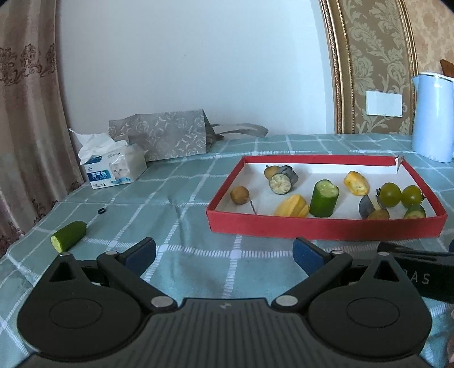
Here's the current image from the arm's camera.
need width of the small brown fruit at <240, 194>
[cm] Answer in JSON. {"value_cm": 2.8}
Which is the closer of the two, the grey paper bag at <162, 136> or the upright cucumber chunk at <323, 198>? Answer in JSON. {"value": "upright cucumber chunk"}
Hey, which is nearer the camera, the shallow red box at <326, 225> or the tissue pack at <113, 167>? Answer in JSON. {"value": "shallow red box"}
